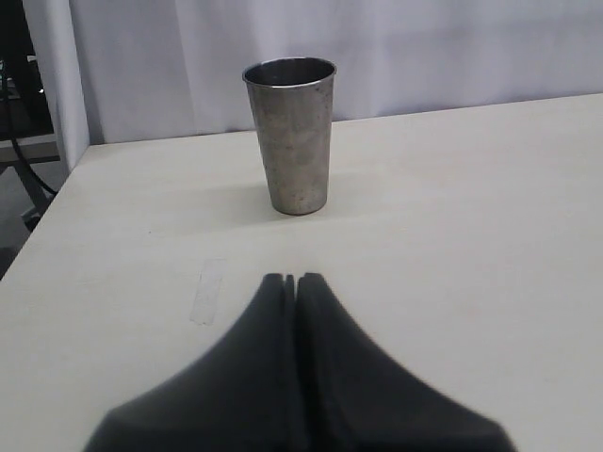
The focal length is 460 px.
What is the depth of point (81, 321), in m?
0.386
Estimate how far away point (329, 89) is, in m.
0.424
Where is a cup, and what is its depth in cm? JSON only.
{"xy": [289, 89], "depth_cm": 40.0}
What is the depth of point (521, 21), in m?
0.652
